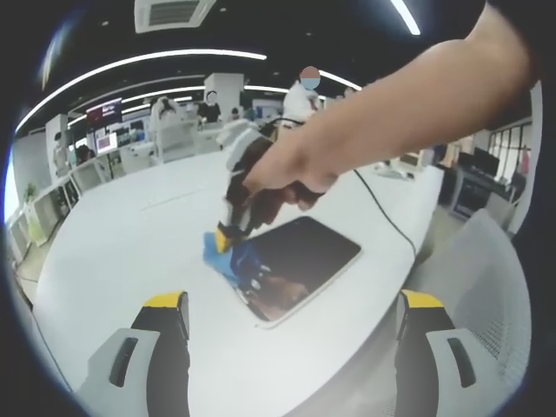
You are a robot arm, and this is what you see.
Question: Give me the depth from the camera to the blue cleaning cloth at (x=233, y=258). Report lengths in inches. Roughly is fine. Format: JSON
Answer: {"estimate_in": 10}

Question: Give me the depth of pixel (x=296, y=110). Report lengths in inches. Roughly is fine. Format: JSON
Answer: {"estimate_in": 56}

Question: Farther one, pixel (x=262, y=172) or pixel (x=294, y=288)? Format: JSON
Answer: {"estimate": "pixel (x=294, y=288)"}

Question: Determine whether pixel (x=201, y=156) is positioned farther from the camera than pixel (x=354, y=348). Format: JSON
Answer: {"estimate": true}

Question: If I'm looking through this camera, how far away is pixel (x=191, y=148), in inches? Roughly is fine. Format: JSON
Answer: {"estimate_in": 71}

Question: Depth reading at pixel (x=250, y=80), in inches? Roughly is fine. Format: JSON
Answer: {"estimate_in": 190}

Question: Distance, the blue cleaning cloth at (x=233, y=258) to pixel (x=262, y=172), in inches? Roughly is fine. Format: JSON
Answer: {"estimate_in": 5}

